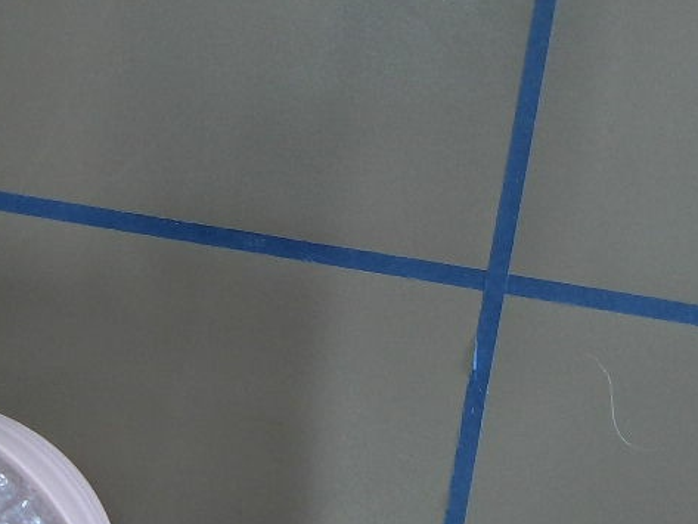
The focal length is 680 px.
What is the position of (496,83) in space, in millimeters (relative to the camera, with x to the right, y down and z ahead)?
(73, -89, 344)

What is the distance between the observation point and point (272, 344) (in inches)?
13.52

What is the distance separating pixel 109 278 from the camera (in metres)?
0.344

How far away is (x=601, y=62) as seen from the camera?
1.129 feet

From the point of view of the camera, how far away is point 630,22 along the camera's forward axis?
34.4cm

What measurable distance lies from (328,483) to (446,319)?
10.2 cm

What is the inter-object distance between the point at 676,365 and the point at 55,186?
324 millimetres

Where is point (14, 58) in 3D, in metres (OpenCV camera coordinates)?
(-0.173, -0.105, 0.347)

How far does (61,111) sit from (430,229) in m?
0.198

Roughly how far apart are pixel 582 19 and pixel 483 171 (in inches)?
3.49

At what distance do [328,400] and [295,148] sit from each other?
0.422 feet

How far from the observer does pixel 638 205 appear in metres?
0.343

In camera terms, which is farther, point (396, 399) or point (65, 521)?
point (396, 399)

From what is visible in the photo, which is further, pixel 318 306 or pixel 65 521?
pixel 318 306

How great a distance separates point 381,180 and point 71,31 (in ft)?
0.580

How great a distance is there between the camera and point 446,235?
0.343 metres

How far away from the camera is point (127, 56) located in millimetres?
346

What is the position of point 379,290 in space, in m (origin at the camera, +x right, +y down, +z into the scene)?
(0.015, 0.014, 0.343)

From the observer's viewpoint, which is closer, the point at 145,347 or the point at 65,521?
the point at 65,521

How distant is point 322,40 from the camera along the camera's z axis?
0.346 m

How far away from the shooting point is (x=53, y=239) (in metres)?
0.345
